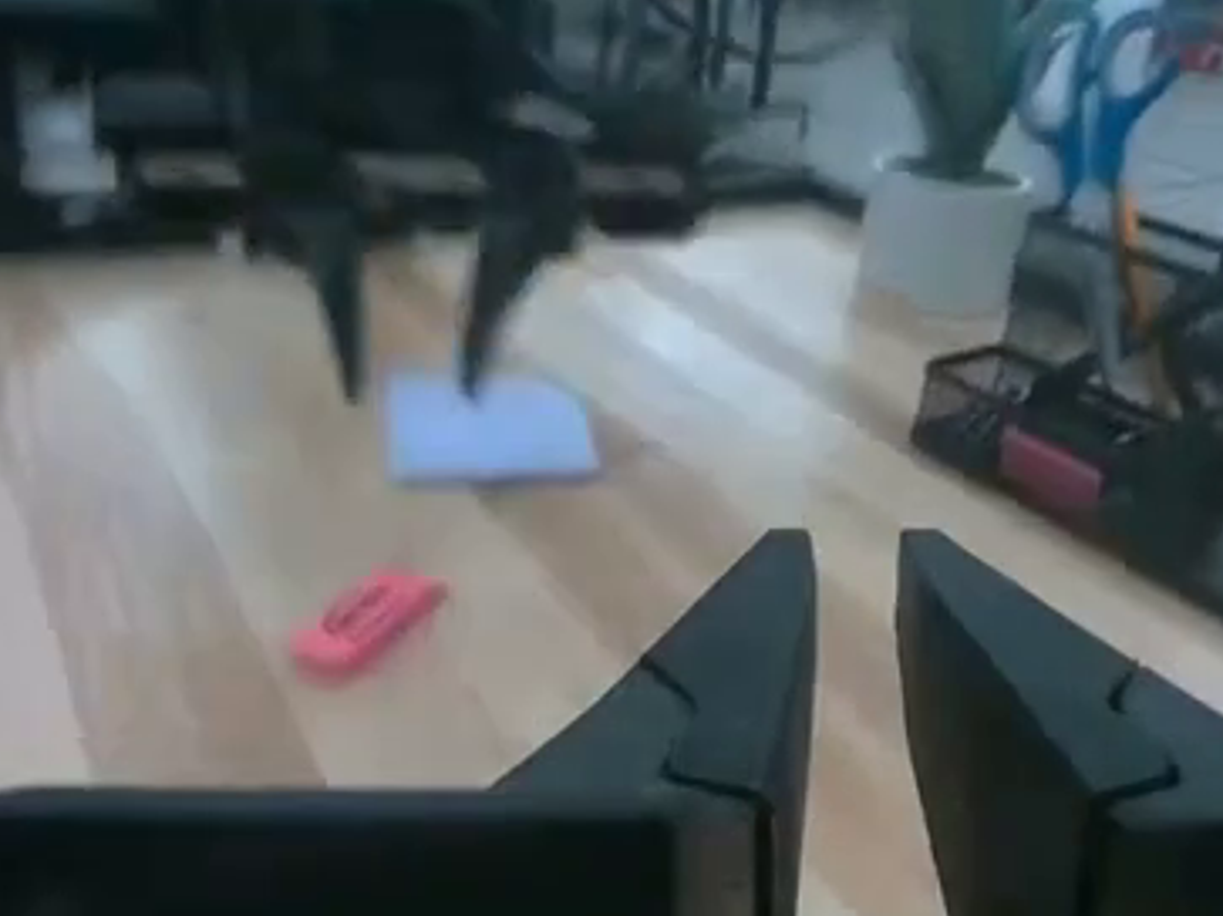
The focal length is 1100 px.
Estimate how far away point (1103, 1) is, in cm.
51.4
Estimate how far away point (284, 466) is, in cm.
39.4
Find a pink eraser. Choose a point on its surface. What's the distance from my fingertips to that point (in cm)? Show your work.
Where the fingertips would meet: pixel (858, 564), depth ~ 10.9 cm
Pink eraser: pixel (379, 611), depth ~ 31.3 cm
Forward = object depth - fingertip depth = 31.3 - 10.9 = 20.4 cm
Right of the fingertips ~ -11.8 cm
Down from the fingertips ~ 4.8 cm
Straight-line distance = sqrt(forward**2 + right**2 + down**2) = sqrt(20.4**2 + (-11.8)**2 + 4.8**2) = 24.1 cm
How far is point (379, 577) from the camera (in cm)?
32.9
